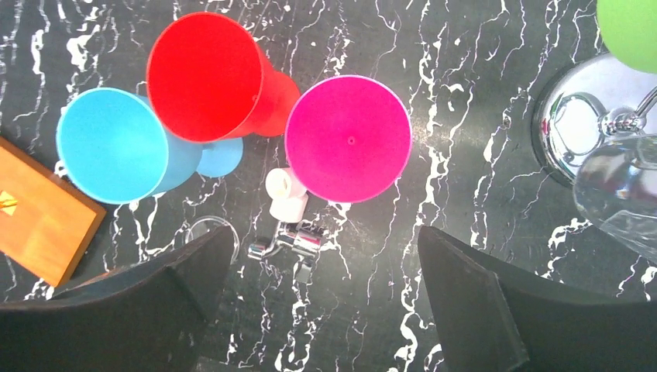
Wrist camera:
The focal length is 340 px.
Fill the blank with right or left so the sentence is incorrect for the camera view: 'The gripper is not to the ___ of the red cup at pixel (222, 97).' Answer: right
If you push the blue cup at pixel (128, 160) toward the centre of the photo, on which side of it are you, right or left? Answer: left
